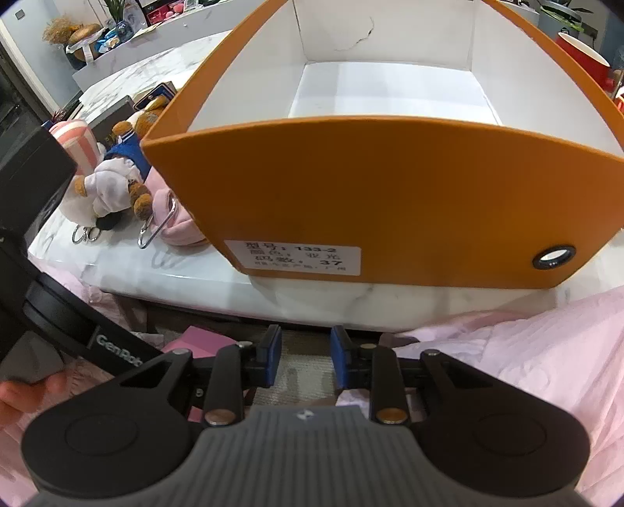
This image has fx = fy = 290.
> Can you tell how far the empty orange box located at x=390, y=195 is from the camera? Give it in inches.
3.9 in
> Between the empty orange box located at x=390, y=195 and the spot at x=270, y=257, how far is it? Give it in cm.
8.0 cm
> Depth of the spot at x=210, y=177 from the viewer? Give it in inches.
4.0 in
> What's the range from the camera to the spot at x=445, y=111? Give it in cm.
23.7 cm
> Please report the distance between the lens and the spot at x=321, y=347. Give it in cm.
21.0 cm
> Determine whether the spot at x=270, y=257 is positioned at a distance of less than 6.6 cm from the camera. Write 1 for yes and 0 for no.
0
